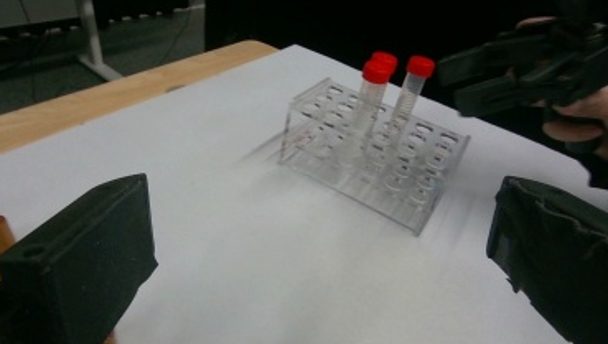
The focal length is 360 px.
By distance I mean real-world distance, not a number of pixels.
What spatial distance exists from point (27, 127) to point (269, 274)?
1.052 feet

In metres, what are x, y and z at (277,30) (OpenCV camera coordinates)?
(-0.107, -0.566, 1.431)

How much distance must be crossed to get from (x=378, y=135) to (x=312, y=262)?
0.13 meters

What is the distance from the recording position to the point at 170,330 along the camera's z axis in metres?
0.22

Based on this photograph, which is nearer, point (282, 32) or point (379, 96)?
point (379, 96)

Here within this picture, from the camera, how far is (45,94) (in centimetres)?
142.3

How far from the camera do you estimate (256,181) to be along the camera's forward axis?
13.58 inches

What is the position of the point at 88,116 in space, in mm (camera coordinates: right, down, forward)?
(-255, -66, 409)

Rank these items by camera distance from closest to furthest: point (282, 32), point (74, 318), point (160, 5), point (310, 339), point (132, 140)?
point (74, 318) < point (310, 339) < point (132, 140) < point (282, 32) < point (160, 5)

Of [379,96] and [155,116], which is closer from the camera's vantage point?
[379,96]

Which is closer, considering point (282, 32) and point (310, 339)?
point (310, 339)

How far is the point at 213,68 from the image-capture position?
1.842ft

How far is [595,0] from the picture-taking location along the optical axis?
0.27 m

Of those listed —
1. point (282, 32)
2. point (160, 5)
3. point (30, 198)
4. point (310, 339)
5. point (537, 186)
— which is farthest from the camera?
point (160, 5)

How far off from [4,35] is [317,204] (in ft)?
7.08

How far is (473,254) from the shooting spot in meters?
0.32

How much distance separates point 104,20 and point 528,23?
2319mm

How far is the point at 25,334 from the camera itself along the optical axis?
58mm

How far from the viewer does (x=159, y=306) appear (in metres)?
0.23

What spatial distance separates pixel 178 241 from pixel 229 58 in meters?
0.41

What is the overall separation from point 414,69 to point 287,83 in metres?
0.24

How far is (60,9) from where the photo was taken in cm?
145.9

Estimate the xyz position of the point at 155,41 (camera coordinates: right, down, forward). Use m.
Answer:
(-0.856, -0.750, 2.025)
